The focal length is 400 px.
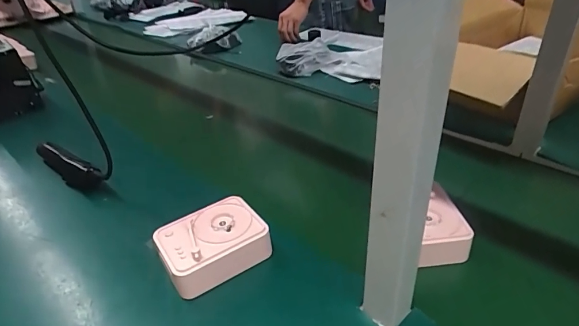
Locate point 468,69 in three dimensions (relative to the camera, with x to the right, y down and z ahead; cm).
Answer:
(34.7, -18.1, 77.5)

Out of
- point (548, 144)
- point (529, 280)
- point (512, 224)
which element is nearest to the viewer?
point (529, 280)

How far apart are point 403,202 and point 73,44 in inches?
58.73

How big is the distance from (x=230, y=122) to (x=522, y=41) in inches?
28.53

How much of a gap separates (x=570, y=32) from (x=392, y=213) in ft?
1.465

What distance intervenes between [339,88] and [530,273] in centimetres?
64.9

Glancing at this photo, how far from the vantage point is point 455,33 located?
27.4cm

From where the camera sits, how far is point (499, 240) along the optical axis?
1.623 feet

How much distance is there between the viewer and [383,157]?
0.332 m

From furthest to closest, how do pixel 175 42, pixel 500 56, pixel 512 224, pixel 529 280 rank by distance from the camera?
pixel 175 42 > pixel 500 56 > pixel 512 224 > pixel 529 280

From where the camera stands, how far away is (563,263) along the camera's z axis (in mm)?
468

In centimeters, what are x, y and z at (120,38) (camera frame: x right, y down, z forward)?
(-62.9, -46.2, 148.8)

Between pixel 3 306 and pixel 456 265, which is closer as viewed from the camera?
pixel 456 265

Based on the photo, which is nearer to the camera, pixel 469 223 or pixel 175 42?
pixel 469 223

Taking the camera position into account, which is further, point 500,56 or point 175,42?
point 175,42

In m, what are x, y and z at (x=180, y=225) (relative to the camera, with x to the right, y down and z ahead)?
(-0.136, 0.078, 0.498)

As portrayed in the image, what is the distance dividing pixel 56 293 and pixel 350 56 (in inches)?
40.29

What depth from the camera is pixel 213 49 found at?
108.7cm

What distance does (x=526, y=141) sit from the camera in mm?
663

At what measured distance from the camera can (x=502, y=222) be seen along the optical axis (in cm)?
50.9

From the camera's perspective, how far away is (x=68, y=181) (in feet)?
2.170

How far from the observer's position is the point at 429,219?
0.510 meters

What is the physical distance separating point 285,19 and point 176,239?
929 mm
